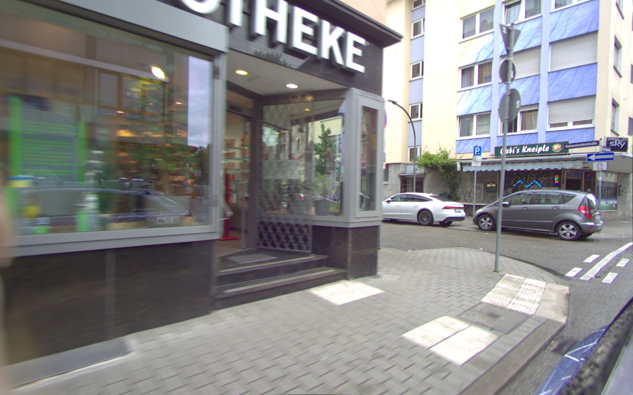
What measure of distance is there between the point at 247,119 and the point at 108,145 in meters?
2.28

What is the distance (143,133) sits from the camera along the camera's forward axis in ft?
10.8

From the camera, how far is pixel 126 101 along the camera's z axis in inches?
130

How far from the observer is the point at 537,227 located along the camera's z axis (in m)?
11.1

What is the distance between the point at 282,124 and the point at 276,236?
70.8 inches

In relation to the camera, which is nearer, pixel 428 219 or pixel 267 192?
pixel 267 192

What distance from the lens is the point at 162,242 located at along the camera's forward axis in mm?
3115

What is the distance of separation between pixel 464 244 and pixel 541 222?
388cm

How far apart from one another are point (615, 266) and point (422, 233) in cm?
503

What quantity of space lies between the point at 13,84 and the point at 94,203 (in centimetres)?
123

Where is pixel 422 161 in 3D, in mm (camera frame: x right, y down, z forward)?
(6482, -1825, 19272)

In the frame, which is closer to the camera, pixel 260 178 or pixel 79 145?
pixel 79 145

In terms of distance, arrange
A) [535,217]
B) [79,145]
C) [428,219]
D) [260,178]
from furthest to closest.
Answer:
[428,219], [535,217], [260,178], [79,145]

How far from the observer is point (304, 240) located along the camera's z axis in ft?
16.8

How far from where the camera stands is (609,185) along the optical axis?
55.7ft

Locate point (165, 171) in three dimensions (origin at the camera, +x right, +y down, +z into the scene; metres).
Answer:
(-1.49, -0.21, 3.31)

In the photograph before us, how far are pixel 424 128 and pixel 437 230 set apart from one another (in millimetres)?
10540

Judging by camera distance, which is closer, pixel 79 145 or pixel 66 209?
pixel 66 209

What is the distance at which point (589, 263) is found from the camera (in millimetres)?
6949

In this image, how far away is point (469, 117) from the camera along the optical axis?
752 inches

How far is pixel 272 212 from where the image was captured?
525 cm

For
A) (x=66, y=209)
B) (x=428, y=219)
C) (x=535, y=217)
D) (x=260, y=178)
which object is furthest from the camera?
(x=428, y=219)

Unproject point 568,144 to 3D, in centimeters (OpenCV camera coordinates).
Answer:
(996, -183, 1272)
